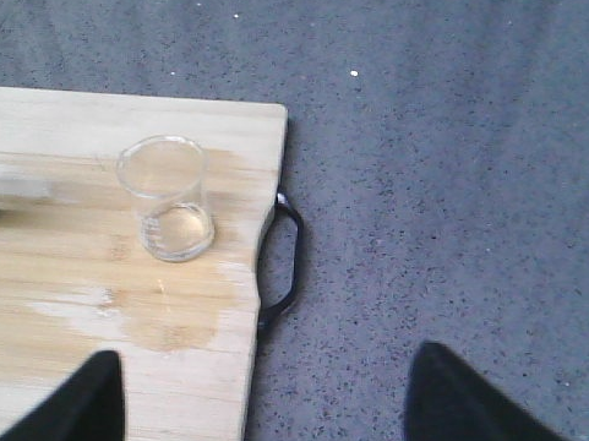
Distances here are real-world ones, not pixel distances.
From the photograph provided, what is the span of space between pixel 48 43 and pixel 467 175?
14.94 inches

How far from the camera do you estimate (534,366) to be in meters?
0.334

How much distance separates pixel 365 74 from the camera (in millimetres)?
511

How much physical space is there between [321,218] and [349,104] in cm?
12.4

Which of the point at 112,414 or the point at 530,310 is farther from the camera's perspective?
the point at 530,310

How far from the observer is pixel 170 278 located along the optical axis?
1.142 feet

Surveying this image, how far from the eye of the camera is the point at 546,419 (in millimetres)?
314

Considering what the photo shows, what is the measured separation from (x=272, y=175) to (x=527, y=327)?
182 mm

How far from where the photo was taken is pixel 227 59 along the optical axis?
0.522 m

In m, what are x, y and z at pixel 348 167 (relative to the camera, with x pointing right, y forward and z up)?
(0.039, 0.437, 0.039)

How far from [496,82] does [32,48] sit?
0.400 meters

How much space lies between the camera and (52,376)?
0.306 m

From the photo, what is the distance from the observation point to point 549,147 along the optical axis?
0.451 metres

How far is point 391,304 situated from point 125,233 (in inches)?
6.63

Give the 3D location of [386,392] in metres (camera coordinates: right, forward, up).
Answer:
(0.049, 0.322, -0.092)

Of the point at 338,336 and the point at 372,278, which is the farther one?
the point at 372,278

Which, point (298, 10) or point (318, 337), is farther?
point (298, 10)

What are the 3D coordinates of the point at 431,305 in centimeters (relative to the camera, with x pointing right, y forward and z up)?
(8.1, 35.9, -5.1)

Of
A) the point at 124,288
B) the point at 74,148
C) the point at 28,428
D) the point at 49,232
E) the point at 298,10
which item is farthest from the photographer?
the point at 298,10

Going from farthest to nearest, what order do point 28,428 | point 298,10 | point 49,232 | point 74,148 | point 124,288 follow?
point 298,10
point 74,148
point 49,232
point 124,288
point 28,428

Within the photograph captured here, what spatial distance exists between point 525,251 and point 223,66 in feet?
0.943

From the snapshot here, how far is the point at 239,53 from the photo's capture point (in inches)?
20.77

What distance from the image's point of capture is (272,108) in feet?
1.478
